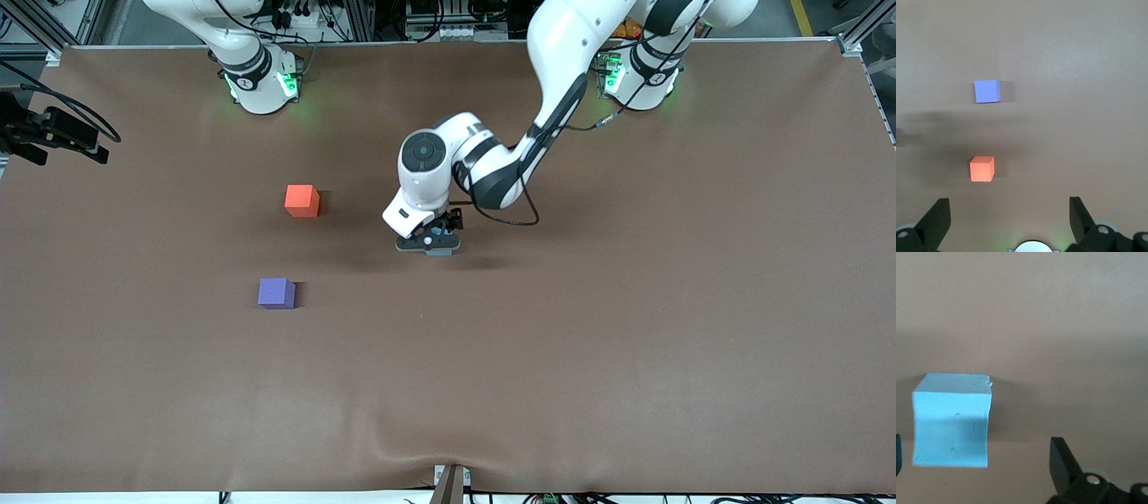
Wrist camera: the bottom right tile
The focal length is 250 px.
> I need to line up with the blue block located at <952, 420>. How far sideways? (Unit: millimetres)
left by 20 millimetres
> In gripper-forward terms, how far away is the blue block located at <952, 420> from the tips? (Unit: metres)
0.030 metres
